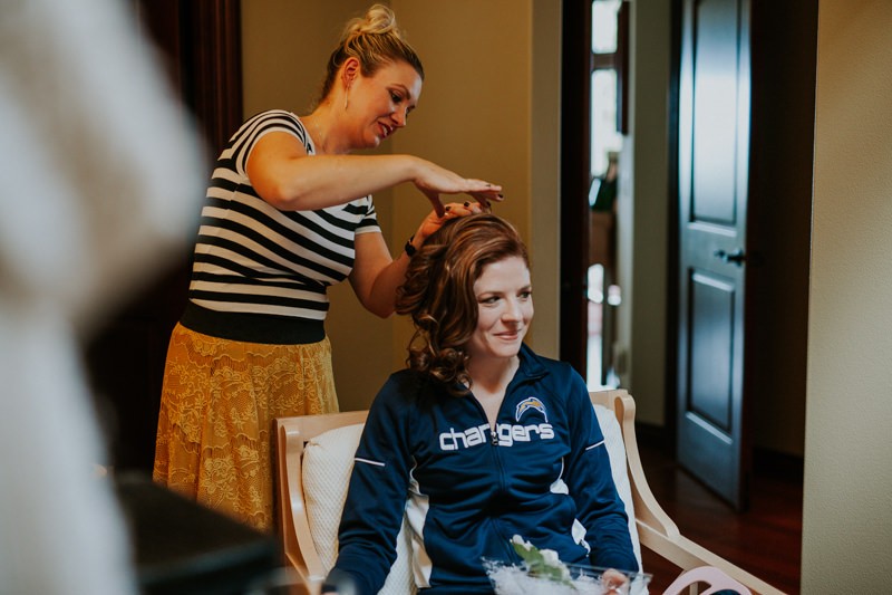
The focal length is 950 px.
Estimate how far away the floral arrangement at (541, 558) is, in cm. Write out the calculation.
Edge pixels: (513, 536), (571, 586)
Physical size ≈ 10.4 cm
Size in pixels = √((571 - 513)² + (586 - 536)²) = 77 px
Distance = focal length × physical size / size in pixels = 950 × 10.4 / 77 = 128.3 cm
